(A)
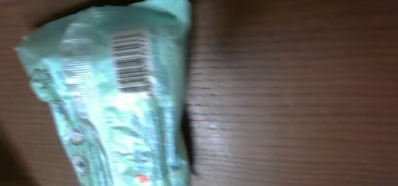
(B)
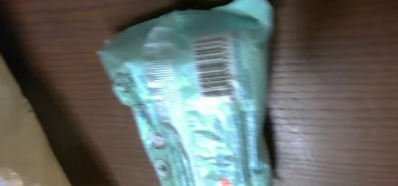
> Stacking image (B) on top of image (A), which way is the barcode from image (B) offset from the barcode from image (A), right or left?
right
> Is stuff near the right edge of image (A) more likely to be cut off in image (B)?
yes
